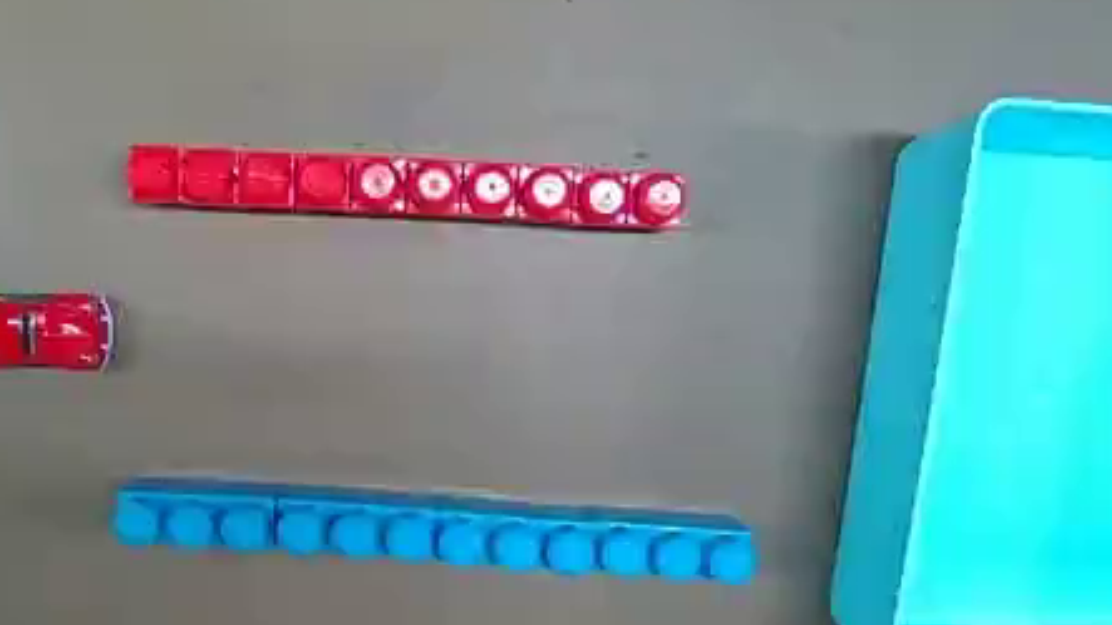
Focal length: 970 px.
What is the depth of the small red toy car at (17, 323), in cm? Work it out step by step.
Real size ≈ 4.2 cm
Endpoints: (17, 294), (17, 367)
Size in the image = 367 - 294 = 73 px
Depth = focal length * real size / size in the image = 970 * 4.2 / 73 = 55.8 cm
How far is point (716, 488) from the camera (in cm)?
60.5
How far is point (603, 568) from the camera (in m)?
0.566
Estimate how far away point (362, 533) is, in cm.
55.8
